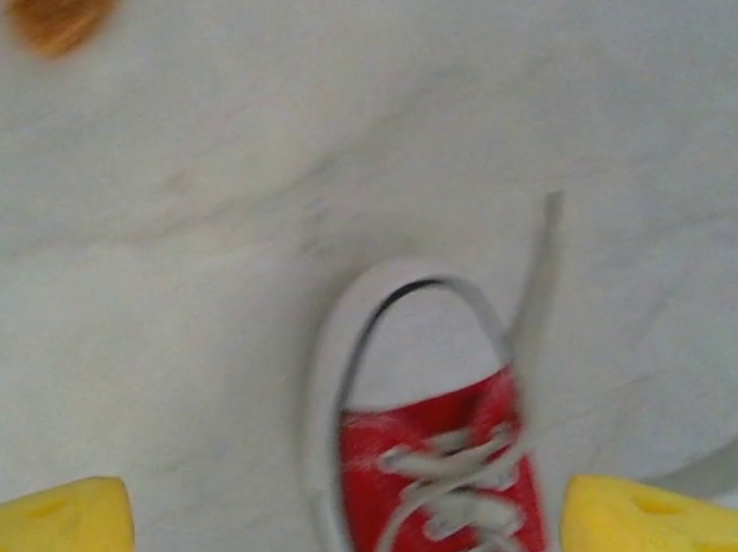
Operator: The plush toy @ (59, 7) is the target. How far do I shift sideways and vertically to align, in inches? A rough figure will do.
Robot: left 4in / up 2in
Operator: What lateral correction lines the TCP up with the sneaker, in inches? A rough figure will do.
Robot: right 1in
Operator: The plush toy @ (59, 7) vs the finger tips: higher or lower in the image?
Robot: higher
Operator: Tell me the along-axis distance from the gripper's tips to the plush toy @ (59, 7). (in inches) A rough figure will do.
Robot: 7in
